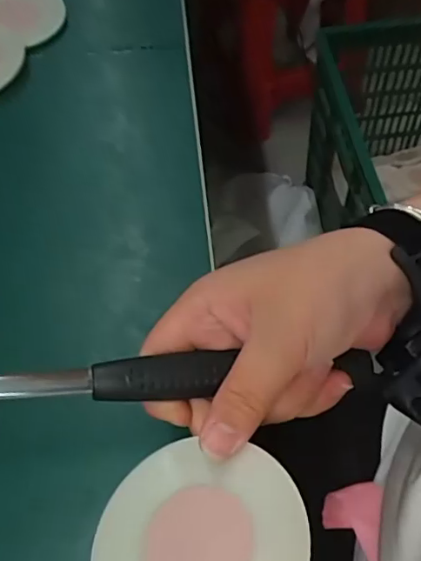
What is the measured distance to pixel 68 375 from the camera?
0.802ft

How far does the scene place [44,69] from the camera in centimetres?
46.8

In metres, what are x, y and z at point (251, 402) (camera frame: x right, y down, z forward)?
(0.018, 0.051, 0.229)

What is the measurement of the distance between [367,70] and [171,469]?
3.318 ft

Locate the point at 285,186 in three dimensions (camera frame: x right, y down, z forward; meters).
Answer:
(0.158, -0.195, 1.141)

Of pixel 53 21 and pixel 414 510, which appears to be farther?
pixel 53 21

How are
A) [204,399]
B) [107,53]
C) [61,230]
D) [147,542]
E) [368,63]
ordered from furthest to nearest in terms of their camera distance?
1. [368,63]
2. [107,53]
3. [61,230]
4. [204,399]
5. [147,542]

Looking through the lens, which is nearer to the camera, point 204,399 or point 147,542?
point 147,542

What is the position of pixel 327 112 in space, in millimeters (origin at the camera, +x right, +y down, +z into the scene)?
(230, -328, 1069)

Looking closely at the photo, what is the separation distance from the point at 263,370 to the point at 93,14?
15.60 inches

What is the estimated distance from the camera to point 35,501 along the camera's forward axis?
281mm

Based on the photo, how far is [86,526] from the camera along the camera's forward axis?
0.896 ft

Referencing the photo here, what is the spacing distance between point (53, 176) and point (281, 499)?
0.969ft

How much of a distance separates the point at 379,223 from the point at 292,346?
0.265ft

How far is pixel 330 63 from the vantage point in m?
1.054

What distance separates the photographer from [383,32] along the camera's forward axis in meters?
1.011

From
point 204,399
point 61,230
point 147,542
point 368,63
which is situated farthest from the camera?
point 368,63

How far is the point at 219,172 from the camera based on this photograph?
113.7 centimetres

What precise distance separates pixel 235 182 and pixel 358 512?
2.789ft

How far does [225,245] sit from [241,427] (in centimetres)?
72.8

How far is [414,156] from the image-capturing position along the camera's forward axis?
1194 millimetres

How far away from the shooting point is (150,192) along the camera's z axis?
39.1cm
